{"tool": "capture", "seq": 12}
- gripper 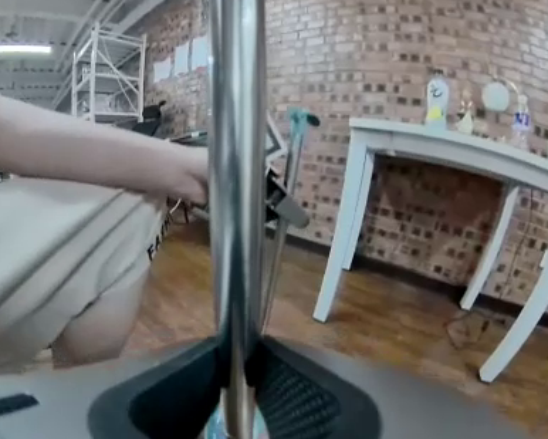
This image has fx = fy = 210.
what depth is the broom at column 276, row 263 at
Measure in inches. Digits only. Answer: 14
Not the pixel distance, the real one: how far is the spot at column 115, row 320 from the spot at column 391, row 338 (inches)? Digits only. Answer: 37
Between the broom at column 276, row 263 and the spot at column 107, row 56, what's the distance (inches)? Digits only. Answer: 126
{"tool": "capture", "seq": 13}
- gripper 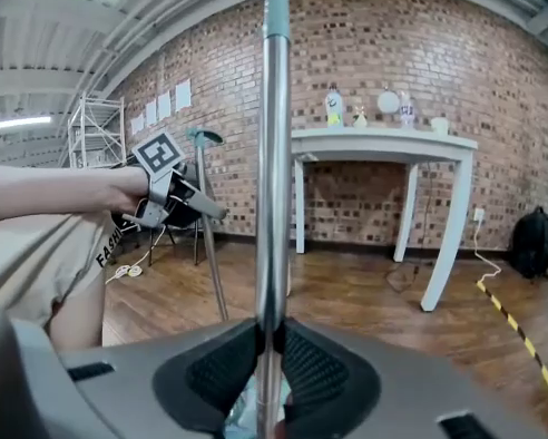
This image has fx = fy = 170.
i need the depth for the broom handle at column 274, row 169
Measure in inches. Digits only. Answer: 4
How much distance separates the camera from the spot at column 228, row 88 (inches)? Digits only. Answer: 47
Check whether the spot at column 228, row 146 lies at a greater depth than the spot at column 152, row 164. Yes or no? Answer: Yes
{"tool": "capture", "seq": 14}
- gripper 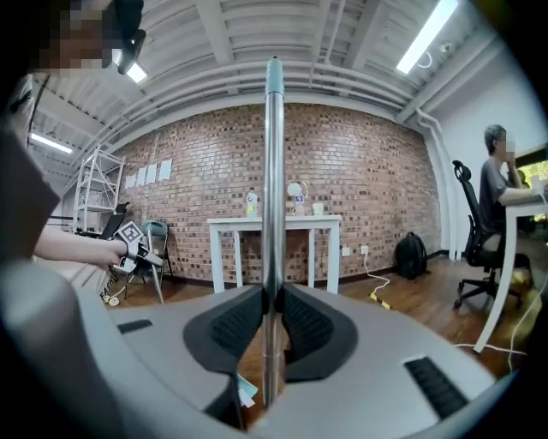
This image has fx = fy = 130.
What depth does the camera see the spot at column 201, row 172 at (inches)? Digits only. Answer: 56
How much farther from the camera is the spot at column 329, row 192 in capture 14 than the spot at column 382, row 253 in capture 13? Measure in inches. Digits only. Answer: 10
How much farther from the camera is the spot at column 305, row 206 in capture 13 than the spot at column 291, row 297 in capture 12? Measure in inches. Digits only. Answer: 11
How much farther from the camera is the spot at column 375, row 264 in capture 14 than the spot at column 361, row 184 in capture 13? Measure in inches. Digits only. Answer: 8
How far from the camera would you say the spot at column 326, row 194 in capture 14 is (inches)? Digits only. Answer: 54
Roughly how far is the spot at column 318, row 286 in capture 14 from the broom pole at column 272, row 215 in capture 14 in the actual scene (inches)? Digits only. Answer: 59
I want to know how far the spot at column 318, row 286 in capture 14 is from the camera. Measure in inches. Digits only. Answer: 50
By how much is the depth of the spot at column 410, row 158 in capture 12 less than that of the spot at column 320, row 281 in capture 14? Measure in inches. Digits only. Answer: 10
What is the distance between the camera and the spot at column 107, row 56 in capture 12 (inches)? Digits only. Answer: 69
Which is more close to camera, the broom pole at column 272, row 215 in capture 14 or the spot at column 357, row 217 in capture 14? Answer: broom pole at column 272, row 215 in capture 14
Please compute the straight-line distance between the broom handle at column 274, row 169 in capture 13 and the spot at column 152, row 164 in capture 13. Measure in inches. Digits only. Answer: 9
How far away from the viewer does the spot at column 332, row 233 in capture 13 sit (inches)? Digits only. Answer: 49
